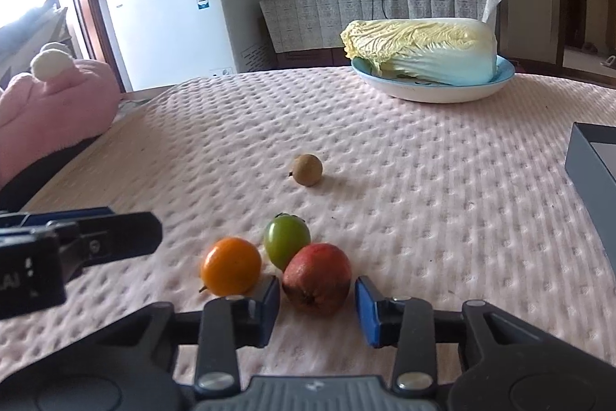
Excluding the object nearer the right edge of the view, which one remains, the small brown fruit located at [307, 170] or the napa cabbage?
The small brown fruit

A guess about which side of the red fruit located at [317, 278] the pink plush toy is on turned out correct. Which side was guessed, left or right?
Left

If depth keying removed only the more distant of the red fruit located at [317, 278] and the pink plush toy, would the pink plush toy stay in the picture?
No

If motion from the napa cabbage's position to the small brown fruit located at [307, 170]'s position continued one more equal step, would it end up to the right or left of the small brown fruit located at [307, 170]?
Left

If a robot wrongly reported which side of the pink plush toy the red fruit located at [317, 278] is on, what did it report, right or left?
Left

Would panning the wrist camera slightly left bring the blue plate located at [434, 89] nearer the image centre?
No

